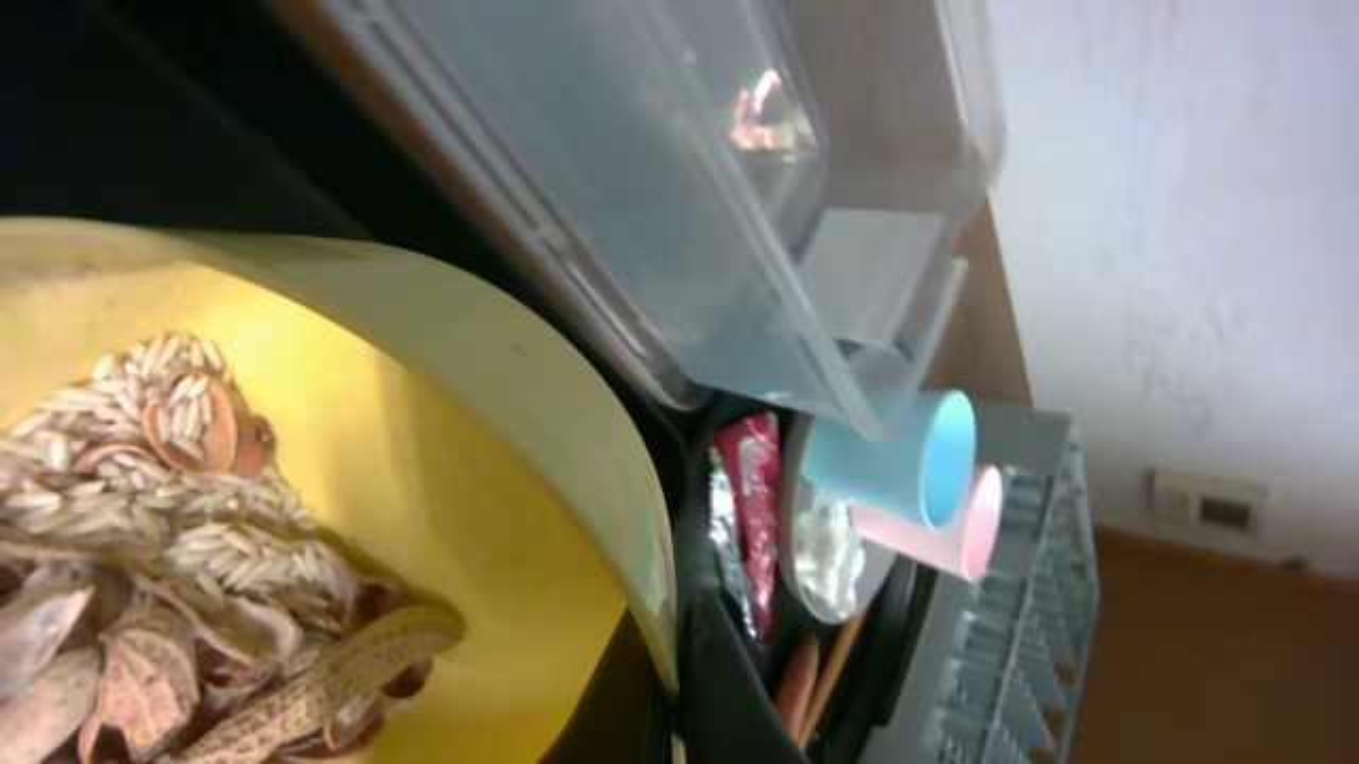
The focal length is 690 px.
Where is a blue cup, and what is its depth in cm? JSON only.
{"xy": [903, 476], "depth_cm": 36.1}
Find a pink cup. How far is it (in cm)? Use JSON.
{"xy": [950, 548], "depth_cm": 43.1}
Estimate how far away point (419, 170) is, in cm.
21.6
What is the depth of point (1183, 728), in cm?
94.6
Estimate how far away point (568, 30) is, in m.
0.166
